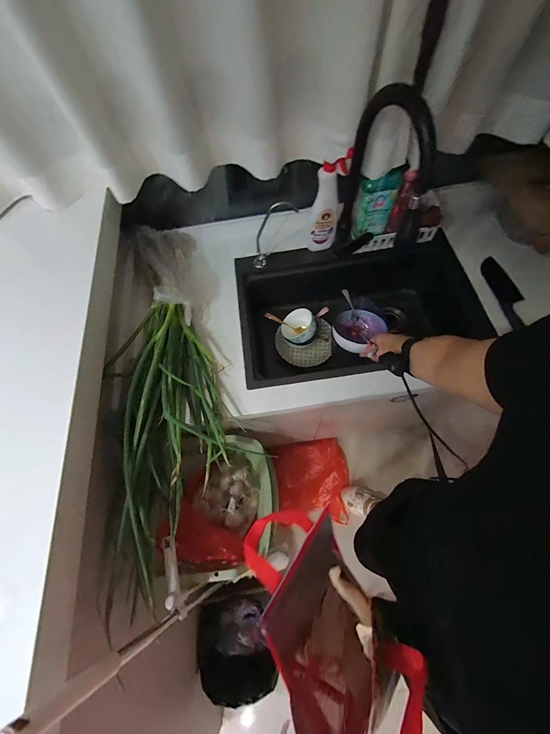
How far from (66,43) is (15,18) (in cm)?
7.6

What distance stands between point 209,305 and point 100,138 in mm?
425

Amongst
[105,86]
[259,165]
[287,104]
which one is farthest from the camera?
[259,165]

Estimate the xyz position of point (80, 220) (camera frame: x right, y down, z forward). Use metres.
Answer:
(-0.517, -0.389, 0.734)

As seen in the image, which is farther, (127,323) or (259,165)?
(127,323)

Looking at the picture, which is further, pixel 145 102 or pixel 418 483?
pixel 418 483

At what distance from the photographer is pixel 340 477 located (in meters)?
1.35

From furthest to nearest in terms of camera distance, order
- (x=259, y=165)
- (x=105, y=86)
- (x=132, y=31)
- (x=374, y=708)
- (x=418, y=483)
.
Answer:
(x=418, y=483), (x=259, y=165), (x=105, y=86), (x=132, y=31), (x=374, y=708)

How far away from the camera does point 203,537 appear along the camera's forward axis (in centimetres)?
75.7

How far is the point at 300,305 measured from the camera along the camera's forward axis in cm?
105.6

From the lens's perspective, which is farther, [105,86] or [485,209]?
[485,209]

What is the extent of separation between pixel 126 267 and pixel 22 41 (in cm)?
46.8

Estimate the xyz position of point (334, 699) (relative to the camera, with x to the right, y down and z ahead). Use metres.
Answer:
(0.110, 0.610, 0.508)

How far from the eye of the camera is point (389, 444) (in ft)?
4.67

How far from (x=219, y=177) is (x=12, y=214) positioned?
60.0 cm

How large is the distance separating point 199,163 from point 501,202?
92.0 centimetres

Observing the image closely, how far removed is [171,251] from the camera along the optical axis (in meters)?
0.85

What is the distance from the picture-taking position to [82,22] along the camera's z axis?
0.47 m

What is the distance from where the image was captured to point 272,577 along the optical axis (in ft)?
1.38

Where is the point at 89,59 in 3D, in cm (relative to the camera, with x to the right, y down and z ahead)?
(-34.3, -57.1, 51.3)

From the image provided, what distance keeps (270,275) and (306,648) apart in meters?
0.96

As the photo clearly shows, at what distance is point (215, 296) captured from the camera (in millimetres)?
837

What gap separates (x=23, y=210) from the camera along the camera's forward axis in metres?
0.71
